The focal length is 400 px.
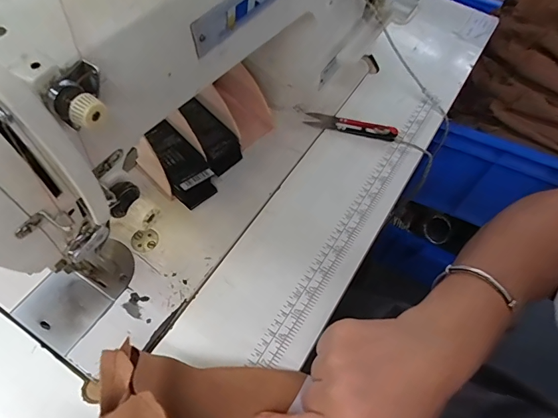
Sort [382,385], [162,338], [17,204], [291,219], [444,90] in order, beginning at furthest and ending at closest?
[444,90]
[291,219]
[162,338]
[382,385]
[17,204]

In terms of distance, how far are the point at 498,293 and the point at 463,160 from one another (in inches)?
13.89

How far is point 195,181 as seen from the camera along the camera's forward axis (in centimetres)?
37.2

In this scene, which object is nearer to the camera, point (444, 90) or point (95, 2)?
point (95, 2)

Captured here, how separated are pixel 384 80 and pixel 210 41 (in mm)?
328

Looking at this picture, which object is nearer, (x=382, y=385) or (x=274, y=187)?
(x=382, y=385)

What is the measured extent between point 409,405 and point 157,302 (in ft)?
0.713

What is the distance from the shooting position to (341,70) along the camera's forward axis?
17.58 inches

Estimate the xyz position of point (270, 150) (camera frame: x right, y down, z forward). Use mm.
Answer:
(-10, -66, 443)

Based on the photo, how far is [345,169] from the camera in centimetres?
42.7

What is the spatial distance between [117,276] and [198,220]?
90 mm

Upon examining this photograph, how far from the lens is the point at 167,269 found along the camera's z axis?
364 millimetres

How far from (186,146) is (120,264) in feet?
0.425

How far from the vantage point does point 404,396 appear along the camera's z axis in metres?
0.253

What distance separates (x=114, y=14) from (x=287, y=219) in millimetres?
244

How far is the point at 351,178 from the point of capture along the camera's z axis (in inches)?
16.72

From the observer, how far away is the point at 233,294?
0.355 m

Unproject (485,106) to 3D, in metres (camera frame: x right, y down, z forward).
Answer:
(0.323, -0.160, 0.616)

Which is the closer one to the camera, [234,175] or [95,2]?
[95,2]

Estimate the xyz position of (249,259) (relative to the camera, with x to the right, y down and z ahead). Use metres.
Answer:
(-0.028, 0.047, 0.374)

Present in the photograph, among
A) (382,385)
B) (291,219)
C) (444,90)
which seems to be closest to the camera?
(382,385)

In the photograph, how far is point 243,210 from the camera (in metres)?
0.403

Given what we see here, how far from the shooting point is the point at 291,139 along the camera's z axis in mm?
450
